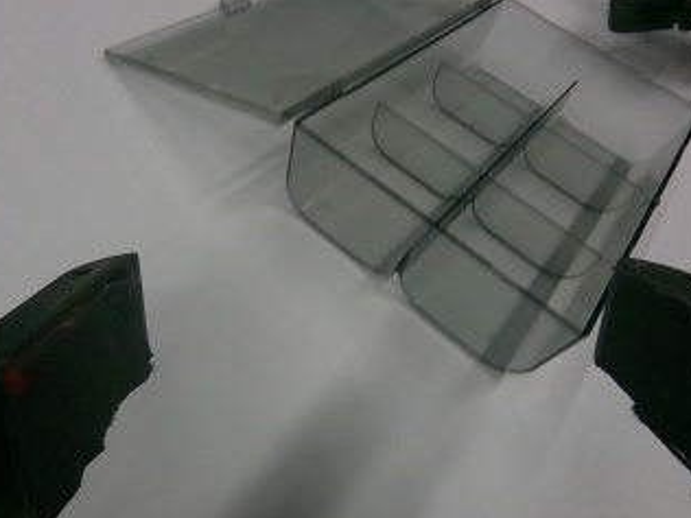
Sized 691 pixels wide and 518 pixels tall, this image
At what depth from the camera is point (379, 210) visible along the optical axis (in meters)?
0.17

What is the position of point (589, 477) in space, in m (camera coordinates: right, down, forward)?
(0.086, 0.078, 0.171)

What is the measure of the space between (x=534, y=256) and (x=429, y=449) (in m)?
0.11

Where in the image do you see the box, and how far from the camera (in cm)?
(508, 202), 24.0 cm

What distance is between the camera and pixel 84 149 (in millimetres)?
202

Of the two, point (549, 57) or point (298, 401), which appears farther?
point (549, 57)

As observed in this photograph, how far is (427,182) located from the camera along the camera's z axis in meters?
0.23

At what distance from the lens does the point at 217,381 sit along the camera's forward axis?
0.525 ft

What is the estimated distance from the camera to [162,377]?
15.7cm

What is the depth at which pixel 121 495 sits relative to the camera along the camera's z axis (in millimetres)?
136

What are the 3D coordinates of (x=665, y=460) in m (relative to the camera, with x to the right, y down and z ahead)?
(0.120, 0.075, 0.181)

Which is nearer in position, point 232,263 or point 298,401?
point 298,401

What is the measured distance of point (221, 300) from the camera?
177 millimetres

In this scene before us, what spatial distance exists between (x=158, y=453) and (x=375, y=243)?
0.345 feet

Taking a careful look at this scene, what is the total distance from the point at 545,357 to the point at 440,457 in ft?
0.16

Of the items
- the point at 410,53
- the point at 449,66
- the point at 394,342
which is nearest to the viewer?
the point at 394,342

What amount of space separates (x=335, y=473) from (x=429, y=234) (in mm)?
84

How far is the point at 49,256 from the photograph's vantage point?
0.561 feet
